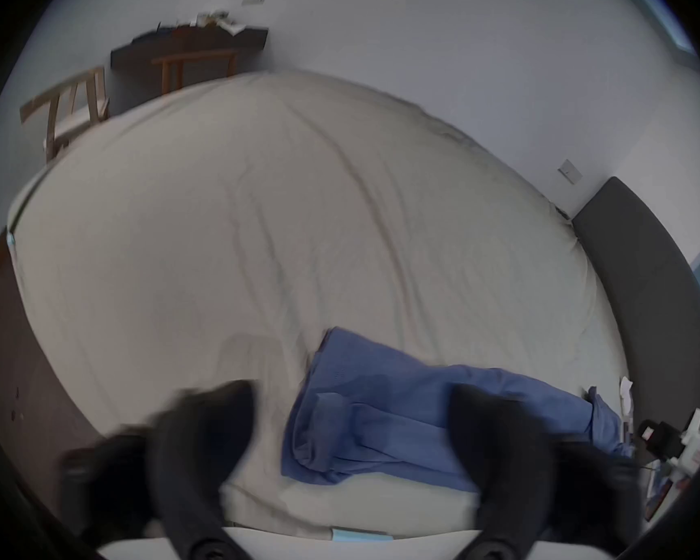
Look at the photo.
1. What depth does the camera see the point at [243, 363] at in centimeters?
15.7
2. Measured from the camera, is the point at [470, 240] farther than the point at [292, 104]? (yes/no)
No.
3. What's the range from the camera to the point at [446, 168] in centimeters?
52.5
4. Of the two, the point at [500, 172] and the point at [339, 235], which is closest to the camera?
point at [339, 235]
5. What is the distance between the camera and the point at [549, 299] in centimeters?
36.3
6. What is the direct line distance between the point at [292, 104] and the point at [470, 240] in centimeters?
56.5
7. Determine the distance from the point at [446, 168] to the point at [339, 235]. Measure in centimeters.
44.3
